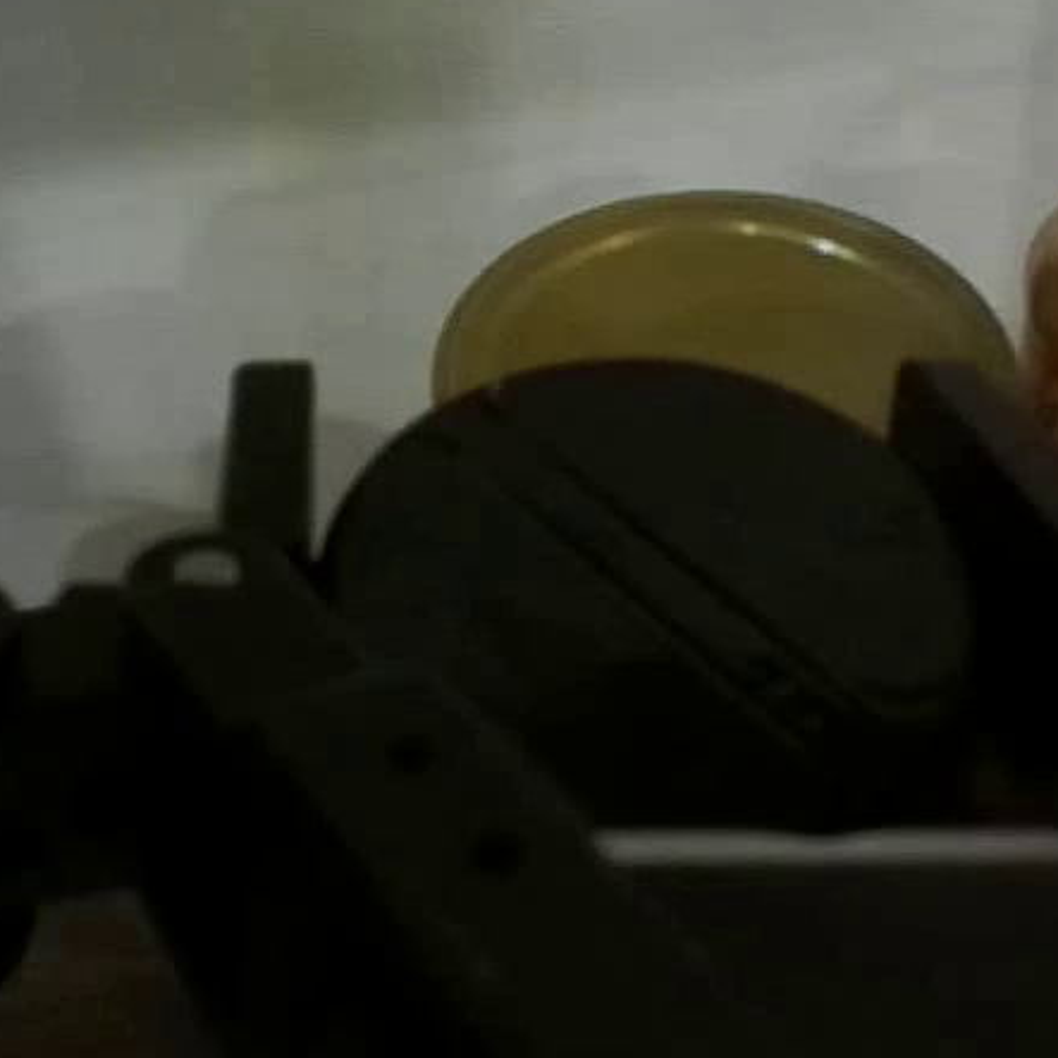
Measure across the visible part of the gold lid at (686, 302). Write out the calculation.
Actual size ≈ 6.7 cm
Edge pixels: (470, 287), (999, 325)
Size in pixels = √((999 - 470)² + (325 - 287)²) = 530 px
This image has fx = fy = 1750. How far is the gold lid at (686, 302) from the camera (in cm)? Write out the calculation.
Distance from the camera = focal length · actual size / size in pixels = 1750 · 6.7 / 530 = 22.1 cm
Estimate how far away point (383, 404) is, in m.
0.466
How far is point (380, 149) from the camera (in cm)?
41.3
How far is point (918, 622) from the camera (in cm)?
14.5
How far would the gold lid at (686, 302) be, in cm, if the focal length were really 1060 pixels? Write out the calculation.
Distance from the camera = focal length · actual size / size in pixels = 1060 · 6.7 / 530 = 13.4 cm
